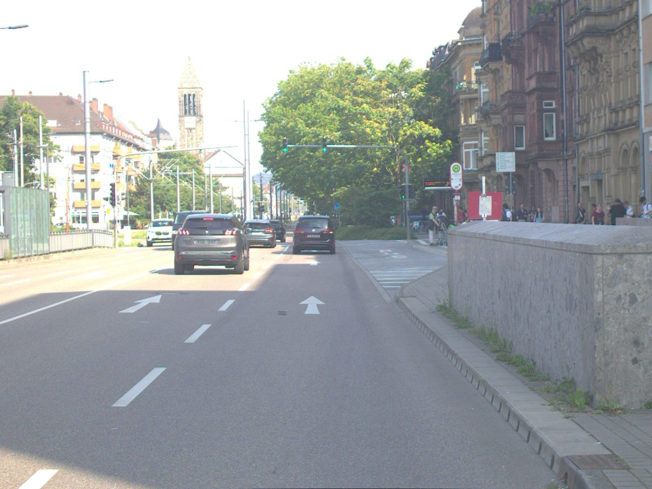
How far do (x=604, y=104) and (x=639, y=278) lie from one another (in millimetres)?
55508

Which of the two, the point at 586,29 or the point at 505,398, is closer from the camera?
the point at 505,398

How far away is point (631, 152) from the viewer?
2355 inches

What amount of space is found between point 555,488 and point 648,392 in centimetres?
227

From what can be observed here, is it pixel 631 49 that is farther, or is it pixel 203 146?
pixel 203 146

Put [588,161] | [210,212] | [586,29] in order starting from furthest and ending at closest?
[588,161], [586,29], [210,212]

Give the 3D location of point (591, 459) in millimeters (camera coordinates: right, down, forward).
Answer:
(1589, 1276, 8318)

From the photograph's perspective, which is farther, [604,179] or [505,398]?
[604,179]

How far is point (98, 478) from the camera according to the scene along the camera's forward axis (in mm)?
8329

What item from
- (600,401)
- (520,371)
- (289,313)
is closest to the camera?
(600,401)

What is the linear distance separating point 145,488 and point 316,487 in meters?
0.98

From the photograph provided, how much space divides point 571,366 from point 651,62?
154 feet

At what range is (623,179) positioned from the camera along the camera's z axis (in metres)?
60.5

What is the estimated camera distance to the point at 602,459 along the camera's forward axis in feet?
27.1

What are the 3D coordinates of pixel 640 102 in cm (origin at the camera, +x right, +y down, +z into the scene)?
(1304, -583, 5766)

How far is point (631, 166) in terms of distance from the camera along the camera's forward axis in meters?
59.9

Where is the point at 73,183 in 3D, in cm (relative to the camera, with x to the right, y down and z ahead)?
(-1165, -276, 6448)

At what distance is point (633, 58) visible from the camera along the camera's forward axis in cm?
5938

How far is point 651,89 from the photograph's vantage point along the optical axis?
56.3 m

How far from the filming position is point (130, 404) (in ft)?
37.9

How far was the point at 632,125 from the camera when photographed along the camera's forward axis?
58.8 metres

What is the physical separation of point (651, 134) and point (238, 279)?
1118 inches

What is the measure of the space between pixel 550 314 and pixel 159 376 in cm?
387
